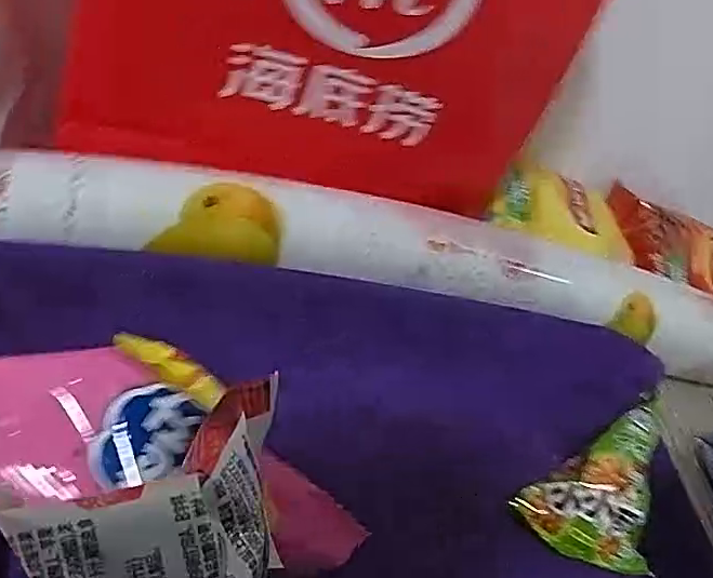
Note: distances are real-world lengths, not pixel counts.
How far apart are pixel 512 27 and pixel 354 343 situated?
0.16 metres

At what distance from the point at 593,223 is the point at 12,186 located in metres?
0.37

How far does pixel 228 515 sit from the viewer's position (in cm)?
8.9

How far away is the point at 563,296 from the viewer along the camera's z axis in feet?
1.11

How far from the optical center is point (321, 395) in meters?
0.27

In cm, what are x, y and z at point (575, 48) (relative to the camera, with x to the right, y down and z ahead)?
(11.2, -12.0, 30.1)

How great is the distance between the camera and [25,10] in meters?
0.31

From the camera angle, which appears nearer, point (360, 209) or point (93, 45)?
point (93, 45)

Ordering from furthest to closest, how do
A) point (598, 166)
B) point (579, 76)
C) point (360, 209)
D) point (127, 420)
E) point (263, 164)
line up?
point (598, 166)
point (579, 76)
point (263, 164)
point (360, 209)
point (127, 420)

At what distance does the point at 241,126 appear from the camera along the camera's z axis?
0.945 feet

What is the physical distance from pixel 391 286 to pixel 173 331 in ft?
0.32

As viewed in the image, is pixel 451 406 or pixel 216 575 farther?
pixel 451 406

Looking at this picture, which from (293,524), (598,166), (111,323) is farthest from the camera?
(598,166)

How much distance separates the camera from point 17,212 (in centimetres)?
21.1

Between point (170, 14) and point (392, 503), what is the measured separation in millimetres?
208

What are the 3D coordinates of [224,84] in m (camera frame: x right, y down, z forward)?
(-0.052, -0.088, 0.272)

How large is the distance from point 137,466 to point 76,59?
0.600 feet

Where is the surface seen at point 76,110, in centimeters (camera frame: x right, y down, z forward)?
(-11.4, -8.1, 26.0)

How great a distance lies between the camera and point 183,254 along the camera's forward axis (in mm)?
243

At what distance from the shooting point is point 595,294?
351mm

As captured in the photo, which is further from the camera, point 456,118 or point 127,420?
point 456,118

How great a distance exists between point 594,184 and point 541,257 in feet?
0.78

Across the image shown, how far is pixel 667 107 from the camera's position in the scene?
0.50m
